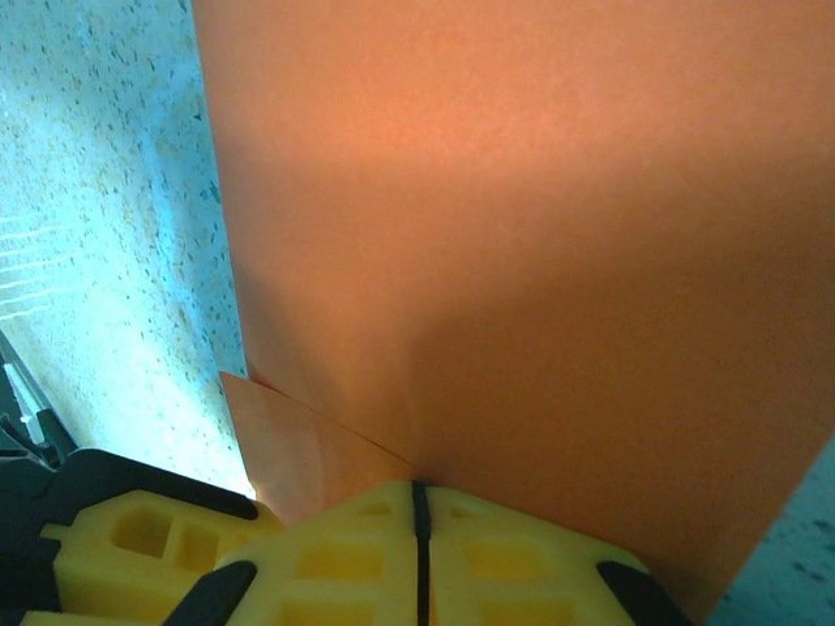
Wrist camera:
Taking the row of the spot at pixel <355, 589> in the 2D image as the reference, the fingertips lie above it.
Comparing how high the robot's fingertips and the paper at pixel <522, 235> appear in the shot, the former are lower.
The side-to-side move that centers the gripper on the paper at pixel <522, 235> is 1.1 centimetres right.
